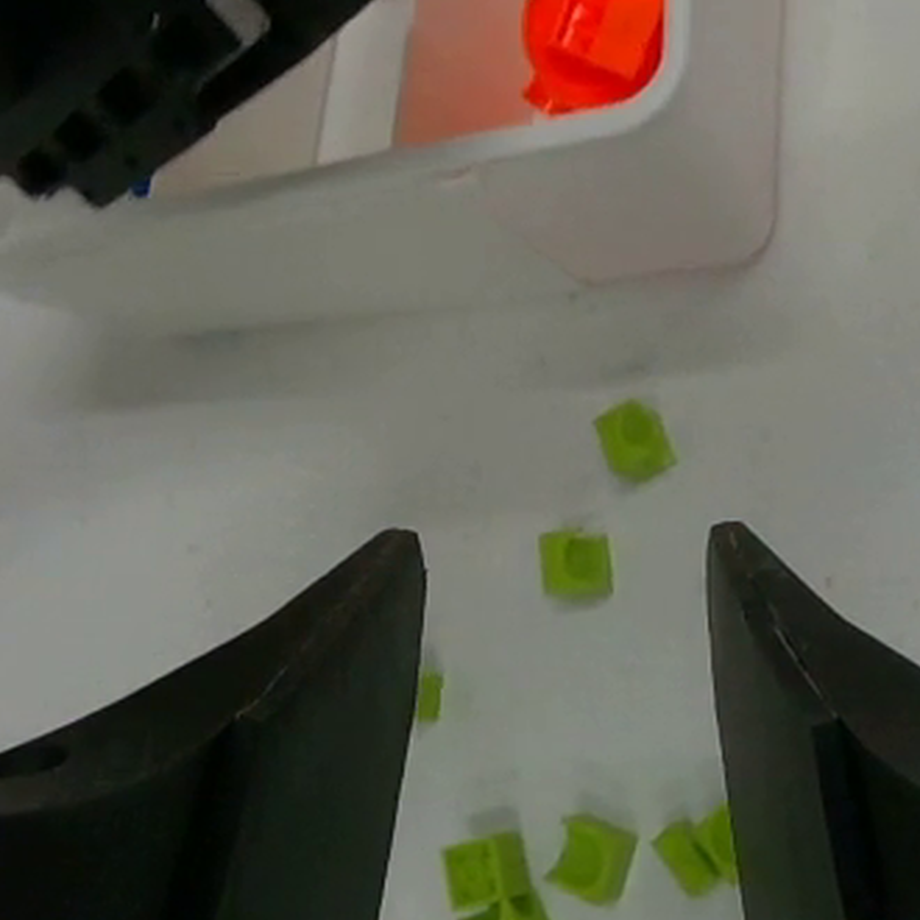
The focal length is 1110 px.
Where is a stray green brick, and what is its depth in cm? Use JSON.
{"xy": [592, 865], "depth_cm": 26.5}
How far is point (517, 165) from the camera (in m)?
0.23
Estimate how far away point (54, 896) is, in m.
0.05
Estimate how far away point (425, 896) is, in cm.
29.3
